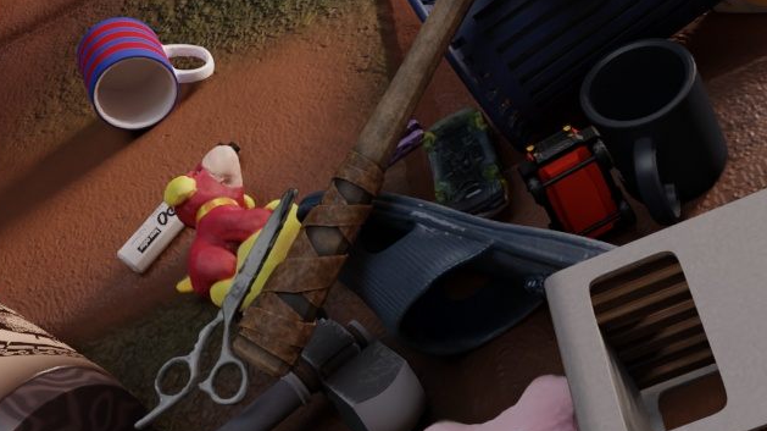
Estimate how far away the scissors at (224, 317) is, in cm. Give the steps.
Edges: (295, 201), (135, 429)
Actual span across the line of sight: about 17.1 cm
Span in the image = sqrt((295 - 135)^2 + (429 - 201)^2) = 279 px
Focal length: about 1120 px
Distance from the camera = focal length * actual span / span in the image = 1120 * 17.1 / 279 = 68.6 cm
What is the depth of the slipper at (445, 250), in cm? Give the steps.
Edges: (375, 199), (605, 252)
Actual span across the line of sight: about 14.0 cm
Span in the image = sqrt((605 - 375)^2 + (252 - 199)^2) = 236 px
Distance from the camera = focal length * actual span / span in the image = 1120 * 14.0 / 236 = 66.4 cm
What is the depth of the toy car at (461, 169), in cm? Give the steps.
Edges: (452, 113), (488, 218)
Actual span across the line of sight: about 7.6 cm
Span in the image = sqrt((488 - 452)^2 + (218 - 113)^2) = 111 px
Distance from the camera = focal length * actual span / span in the image = 1120 * 7.6 / 111 = 76.7 cm
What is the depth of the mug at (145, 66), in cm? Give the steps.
Edges: (78, 68), (214, 68)
Actual span across the line of sight: about 12.2 cm
Span in the image = 214 - 78 = 136 px
Distance from the camera = focal length * actual span / span in the image = 1120 * 12.2 / 136 = 100.5 cm
